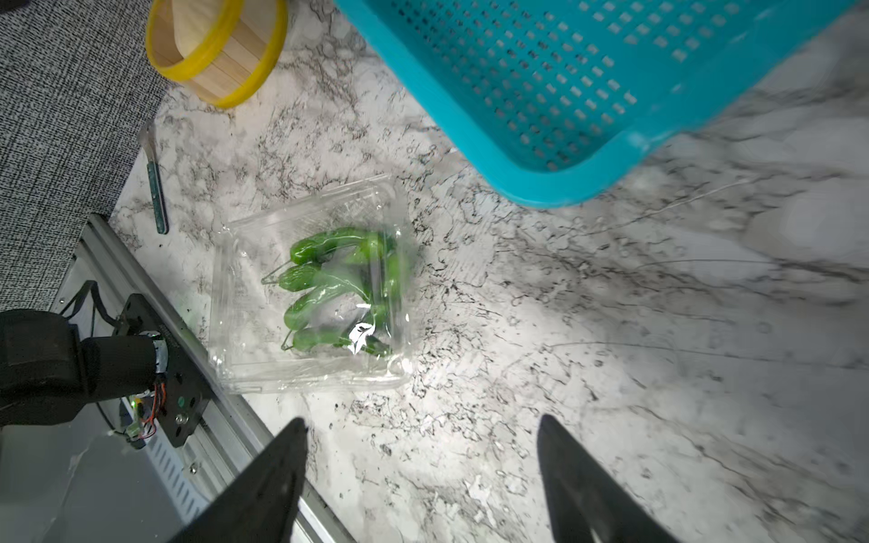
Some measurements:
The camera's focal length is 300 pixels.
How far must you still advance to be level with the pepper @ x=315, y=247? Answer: 6.9 inches
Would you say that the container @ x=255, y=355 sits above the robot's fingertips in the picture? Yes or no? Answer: yes
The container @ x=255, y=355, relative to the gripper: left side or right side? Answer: left
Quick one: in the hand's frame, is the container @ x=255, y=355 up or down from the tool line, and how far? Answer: down: 5.1 inches
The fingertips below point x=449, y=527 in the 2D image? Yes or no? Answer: no
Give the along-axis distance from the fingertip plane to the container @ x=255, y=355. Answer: 6.9 inches
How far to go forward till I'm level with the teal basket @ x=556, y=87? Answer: 7.9 inches
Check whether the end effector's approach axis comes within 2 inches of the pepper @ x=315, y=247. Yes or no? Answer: no
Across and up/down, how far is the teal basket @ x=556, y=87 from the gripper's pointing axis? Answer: right: 3.9 inches, up: 3.8 inches
